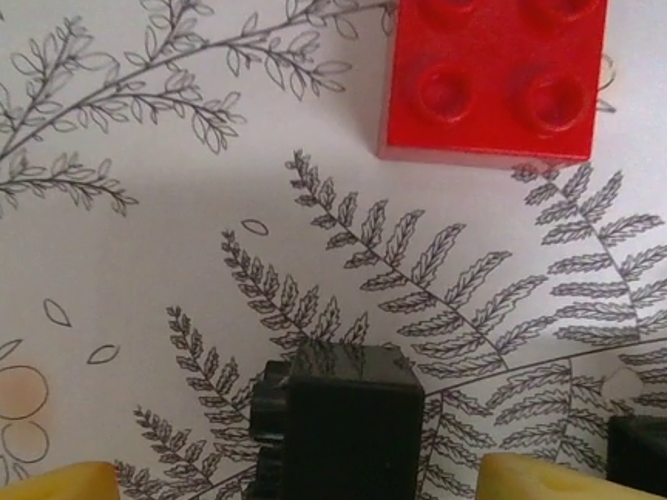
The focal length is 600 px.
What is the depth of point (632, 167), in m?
0.109
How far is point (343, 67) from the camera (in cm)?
11.2
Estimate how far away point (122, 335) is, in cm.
11.8
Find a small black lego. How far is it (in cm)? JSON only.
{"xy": [346, 472], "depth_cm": 8.4}
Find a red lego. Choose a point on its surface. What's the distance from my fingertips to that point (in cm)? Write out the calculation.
Where the fingertips would meet: at (297, 487), depth ≈ 9.4 cm
Red lego: at (497, 27), depth ≈ 9.1 cm
Ahead = object depth - fingertip depth = 9.1 - 9.4 = -0.3 cm
Right of the fingertips ≈ 3.0 cm
Down from the fingertips ≈ -7.1 cm
Straight-line distance = √(ahead² + right² + down²) = √((-0.3)² + 3.0² + (-7.1)²) = 7.7 cm
